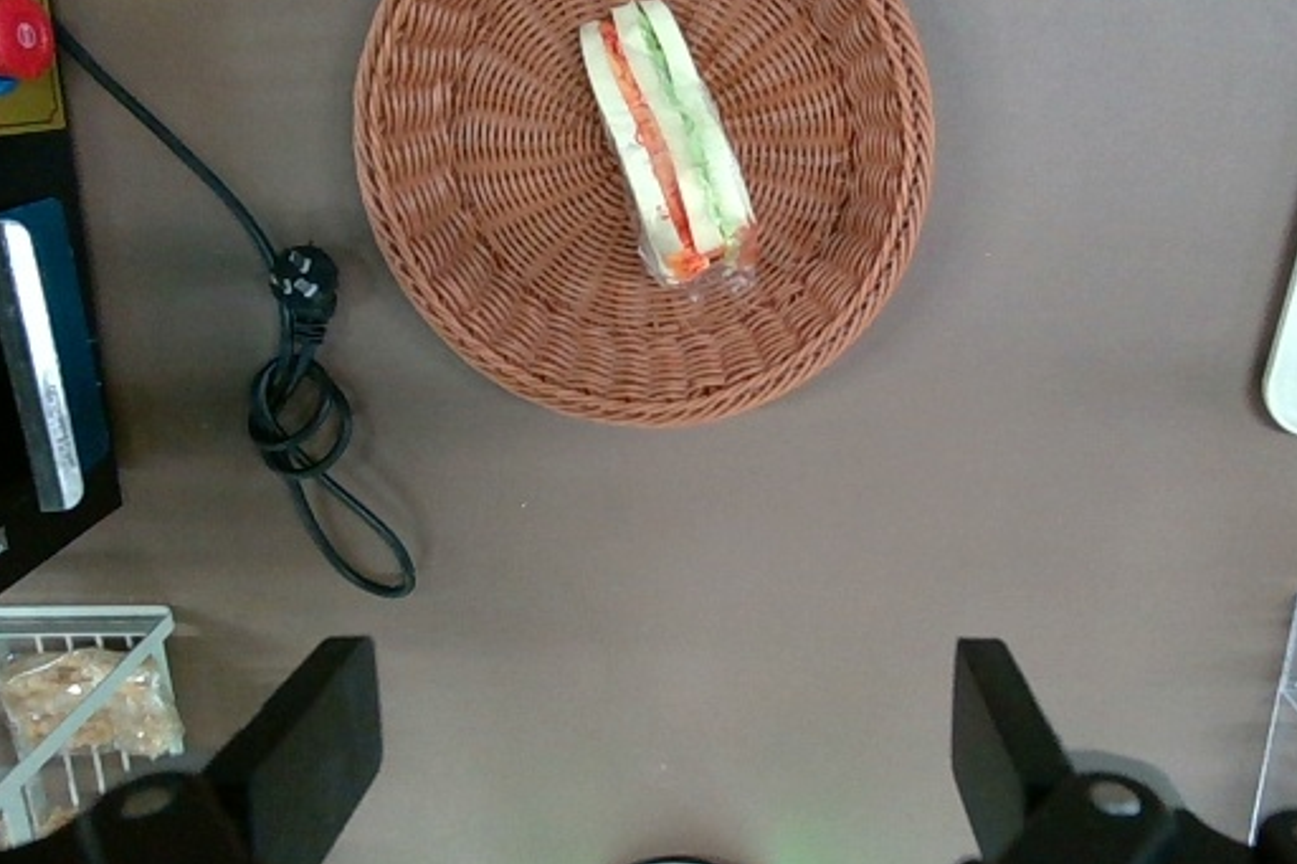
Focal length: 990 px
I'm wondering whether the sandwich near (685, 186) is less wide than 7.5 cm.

yes

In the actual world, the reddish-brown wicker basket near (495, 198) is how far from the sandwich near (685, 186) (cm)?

approx. 15.1 cm

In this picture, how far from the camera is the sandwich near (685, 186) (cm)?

approx. 44.3 cm

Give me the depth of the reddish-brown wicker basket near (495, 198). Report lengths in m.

approx. 0.544 m

